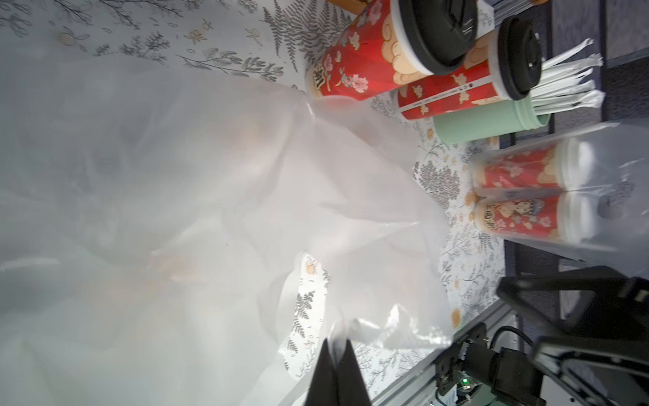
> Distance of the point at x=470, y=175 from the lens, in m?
0.566 metres
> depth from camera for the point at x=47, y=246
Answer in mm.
196 millimetres
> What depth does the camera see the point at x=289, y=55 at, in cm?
31.2 centimetres
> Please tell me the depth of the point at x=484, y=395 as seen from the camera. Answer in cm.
48.5 centimetres
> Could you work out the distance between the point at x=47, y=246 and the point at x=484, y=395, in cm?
68.1 centimetres
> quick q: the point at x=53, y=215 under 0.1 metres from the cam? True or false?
false
